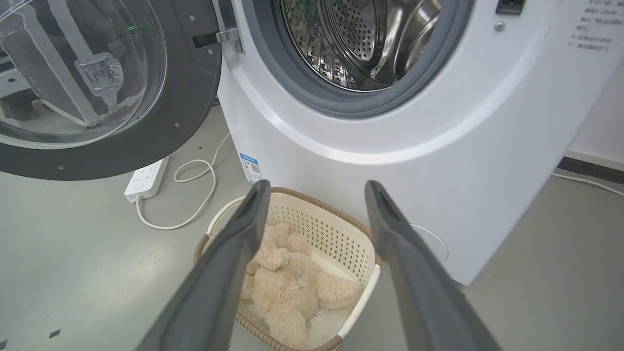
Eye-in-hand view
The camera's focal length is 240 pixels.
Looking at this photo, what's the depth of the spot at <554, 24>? It's about 19.3 cm away.
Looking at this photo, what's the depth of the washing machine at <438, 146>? It's about 32.0 cm away.
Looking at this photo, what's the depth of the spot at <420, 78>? It's about 30.3 cm away.
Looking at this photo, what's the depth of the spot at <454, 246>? It's about 40.6 cm away.
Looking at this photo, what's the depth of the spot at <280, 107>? It's about 48.4 cm away.
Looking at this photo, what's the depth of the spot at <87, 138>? It's about 34.4 cm away.
